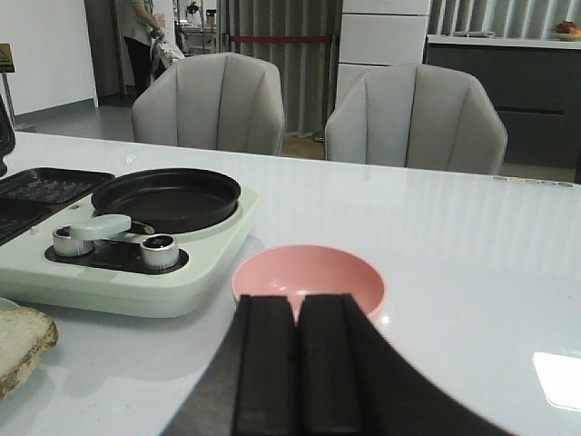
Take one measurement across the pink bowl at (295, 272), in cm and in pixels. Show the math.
Actual span ≈ 13.1 cm
Opposite edges: (232, 280), (385, 283)
Span in the image = √((385 - 232)² + (283 - 280)²) = 153 px
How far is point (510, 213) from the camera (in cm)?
67.7
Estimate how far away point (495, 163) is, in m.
1.17
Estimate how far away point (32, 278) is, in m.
0.39
